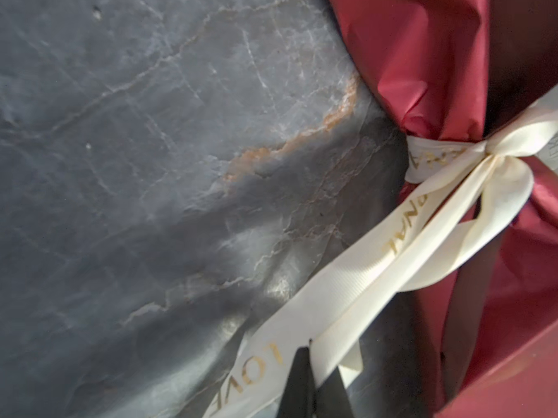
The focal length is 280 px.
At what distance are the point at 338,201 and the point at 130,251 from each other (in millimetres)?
92

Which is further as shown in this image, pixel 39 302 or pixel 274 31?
pixel 274 31

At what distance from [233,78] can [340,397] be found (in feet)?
0.359

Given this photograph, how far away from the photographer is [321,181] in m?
0.136

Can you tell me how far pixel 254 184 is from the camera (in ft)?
0.402

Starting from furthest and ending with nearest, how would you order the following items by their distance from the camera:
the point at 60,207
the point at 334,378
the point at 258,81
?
1. the point at 258,81
2. the point at 60,207
3. the point at 334,378

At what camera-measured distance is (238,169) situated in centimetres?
11.9

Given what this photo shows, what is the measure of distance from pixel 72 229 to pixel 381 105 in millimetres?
142

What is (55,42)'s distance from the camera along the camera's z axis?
0.093 metres

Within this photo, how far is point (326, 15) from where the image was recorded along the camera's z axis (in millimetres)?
129

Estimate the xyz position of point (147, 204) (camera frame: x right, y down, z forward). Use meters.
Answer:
(-0.047, -0.002, 0.107)

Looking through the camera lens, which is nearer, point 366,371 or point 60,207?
point 60,207

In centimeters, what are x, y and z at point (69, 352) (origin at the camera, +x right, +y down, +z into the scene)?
(-6.9, 4.5, 10.2)

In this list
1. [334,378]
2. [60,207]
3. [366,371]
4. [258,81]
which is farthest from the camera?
[366,371]

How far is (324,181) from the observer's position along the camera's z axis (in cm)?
13.7

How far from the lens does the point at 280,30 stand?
12.1 cm

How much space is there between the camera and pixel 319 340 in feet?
0.286

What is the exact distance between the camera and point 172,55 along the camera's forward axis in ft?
0.347

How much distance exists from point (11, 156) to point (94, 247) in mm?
33

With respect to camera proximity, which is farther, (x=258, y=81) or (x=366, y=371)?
(x=366, y=371)

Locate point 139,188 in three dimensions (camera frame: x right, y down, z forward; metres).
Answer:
(-0.049, -0.007, 0.106)

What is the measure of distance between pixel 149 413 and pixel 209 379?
2.3 centimetres

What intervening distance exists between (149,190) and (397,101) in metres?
0.116
